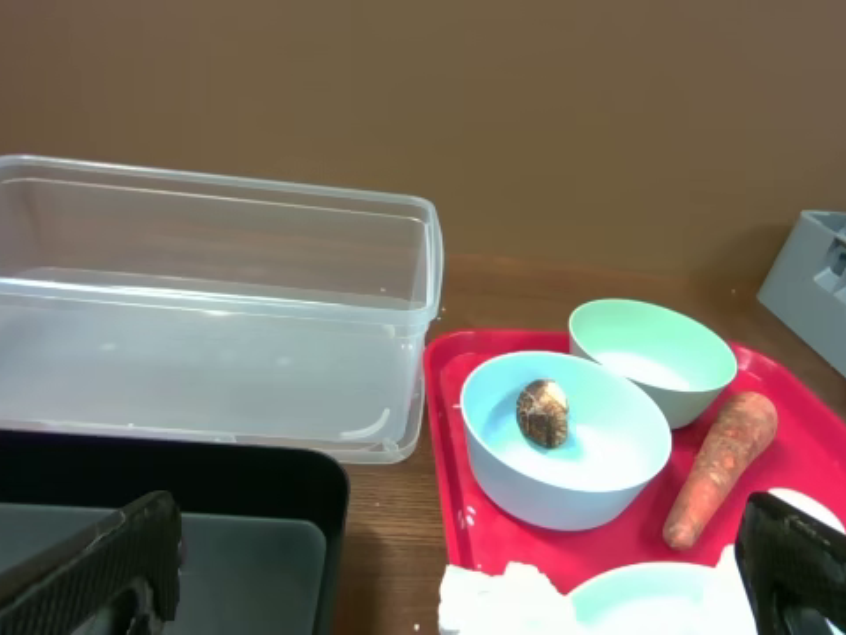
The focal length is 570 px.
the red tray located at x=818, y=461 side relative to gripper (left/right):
right
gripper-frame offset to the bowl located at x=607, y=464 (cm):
right by 8.6, down by 15.8, forward by 20.0
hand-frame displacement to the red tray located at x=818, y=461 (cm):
right by 24.4, down by 18.7, forward by 23.8
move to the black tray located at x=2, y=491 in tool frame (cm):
left by 22.4, down by 12.3, forward by 13.9
